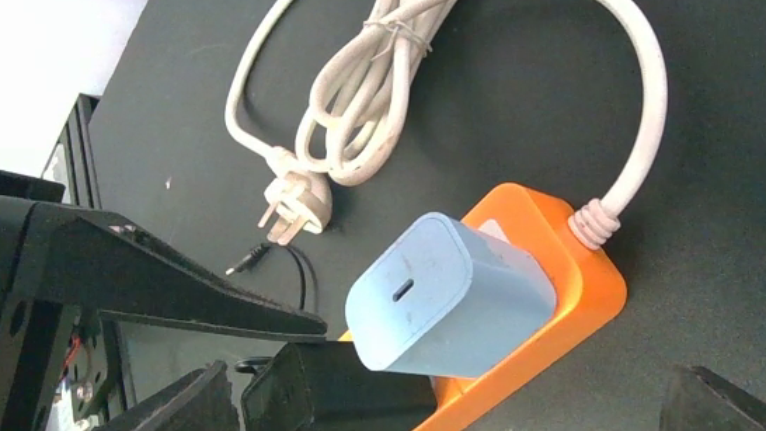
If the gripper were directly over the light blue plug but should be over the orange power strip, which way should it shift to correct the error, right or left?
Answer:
right
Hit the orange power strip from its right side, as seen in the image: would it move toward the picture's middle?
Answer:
yes
